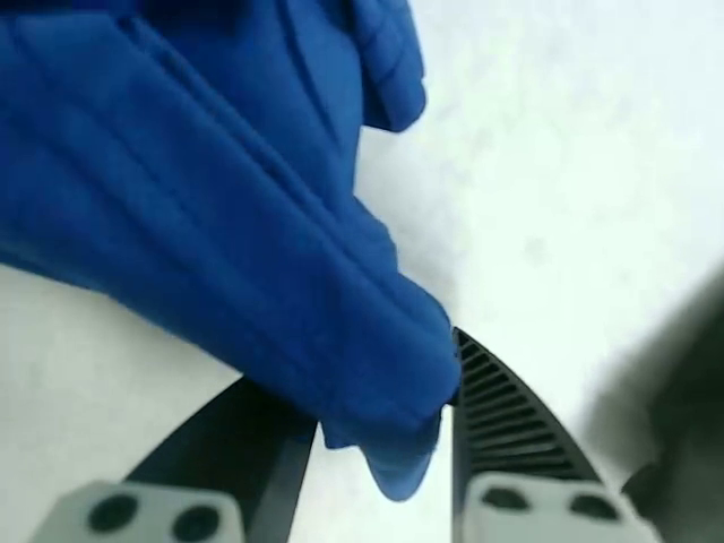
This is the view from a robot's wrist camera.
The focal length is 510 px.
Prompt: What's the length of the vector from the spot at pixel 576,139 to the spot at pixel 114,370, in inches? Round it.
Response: around 5 inches

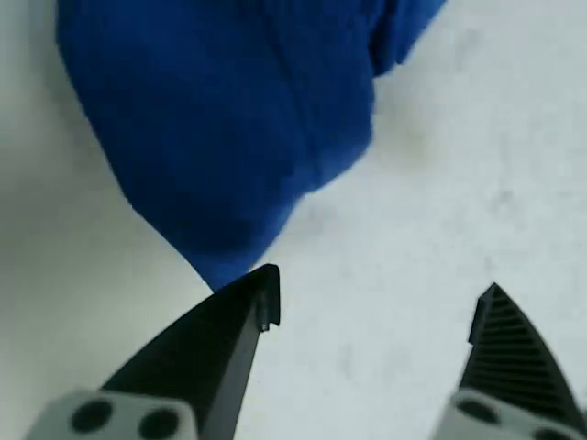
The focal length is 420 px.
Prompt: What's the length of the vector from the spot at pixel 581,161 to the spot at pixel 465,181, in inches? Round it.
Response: around 2 inches

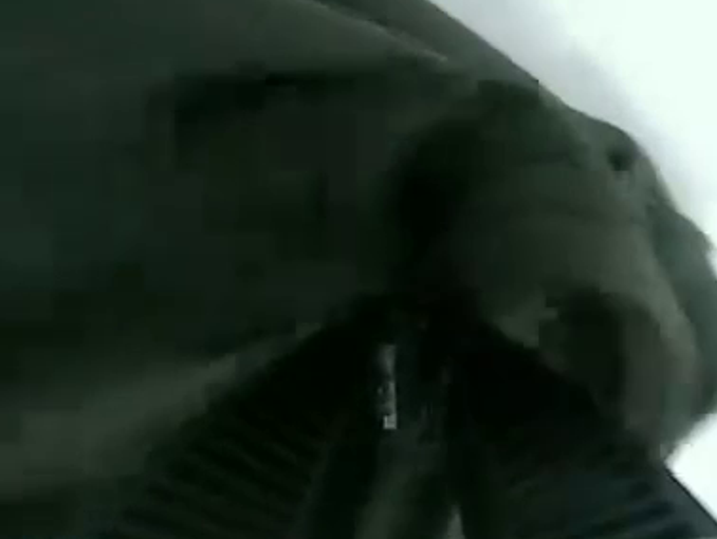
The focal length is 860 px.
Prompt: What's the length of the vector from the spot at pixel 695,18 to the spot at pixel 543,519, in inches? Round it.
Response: around 3 inches

